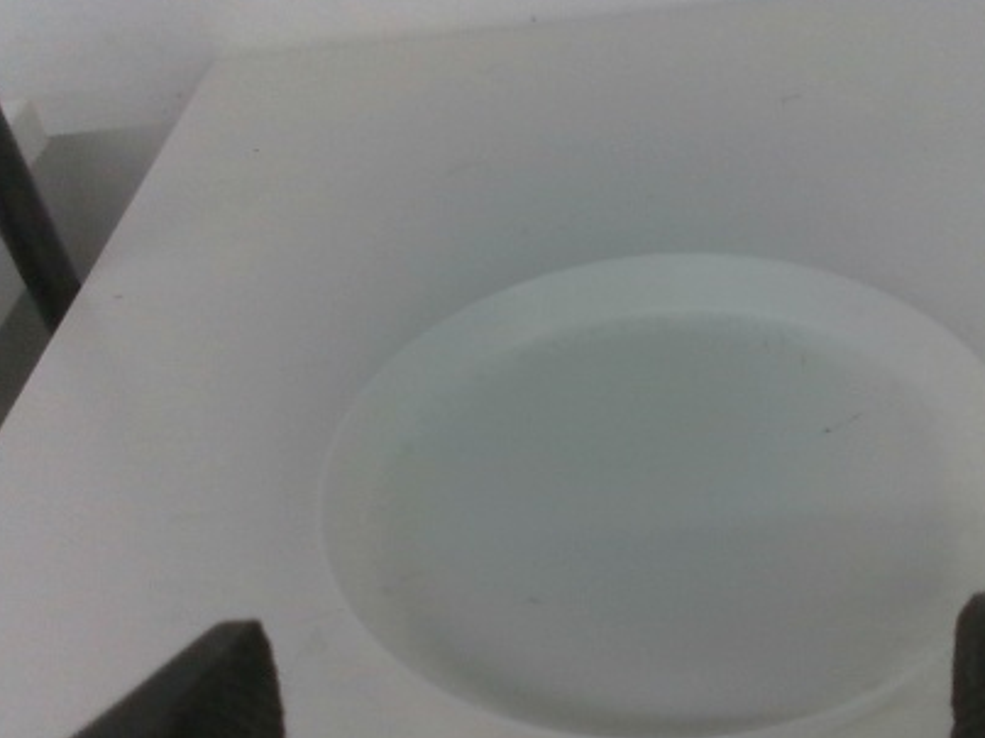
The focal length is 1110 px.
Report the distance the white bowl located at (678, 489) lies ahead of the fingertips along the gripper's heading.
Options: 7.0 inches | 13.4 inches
7.0 inches
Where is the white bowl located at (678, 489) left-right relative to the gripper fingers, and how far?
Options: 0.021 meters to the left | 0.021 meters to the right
0.021 meters to the right
